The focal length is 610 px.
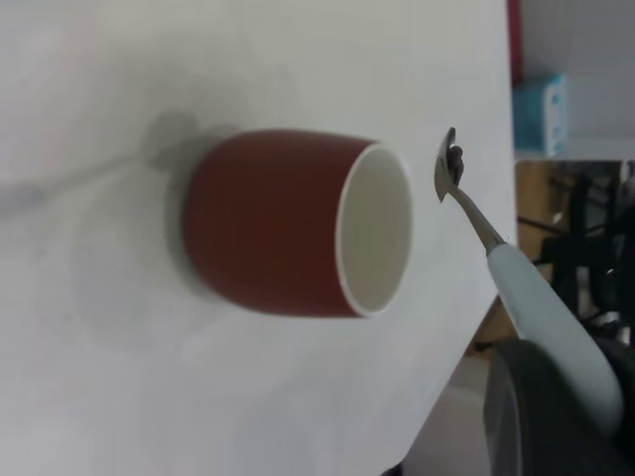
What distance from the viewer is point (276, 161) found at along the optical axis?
26.7cm

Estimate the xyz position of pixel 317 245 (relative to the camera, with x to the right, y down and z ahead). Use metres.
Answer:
(-0.003, 0.000, 0.245)

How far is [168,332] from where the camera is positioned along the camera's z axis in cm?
29.3

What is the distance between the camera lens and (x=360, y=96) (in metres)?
0.434

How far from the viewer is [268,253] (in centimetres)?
25.8

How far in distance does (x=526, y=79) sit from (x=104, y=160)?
1395mm

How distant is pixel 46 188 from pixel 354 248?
0.472 ft

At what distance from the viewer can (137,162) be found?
0.881 feet

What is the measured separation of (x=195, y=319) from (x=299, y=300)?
72mm

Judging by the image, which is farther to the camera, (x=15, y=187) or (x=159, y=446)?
(x=159, y=446)

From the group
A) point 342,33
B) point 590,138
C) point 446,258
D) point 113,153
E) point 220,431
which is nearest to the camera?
point 113,153

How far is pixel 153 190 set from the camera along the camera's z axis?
277mm

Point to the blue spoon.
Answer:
(544,293)

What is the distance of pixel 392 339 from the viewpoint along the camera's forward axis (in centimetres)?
51.8

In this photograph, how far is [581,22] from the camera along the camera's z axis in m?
1.340

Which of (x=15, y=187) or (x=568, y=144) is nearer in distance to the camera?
(x=15, y=187)

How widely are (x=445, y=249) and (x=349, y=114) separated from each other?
9.36 inches

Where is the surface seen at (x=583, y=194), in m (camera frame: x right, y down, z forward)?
(1.341, -0.259, 3.167)
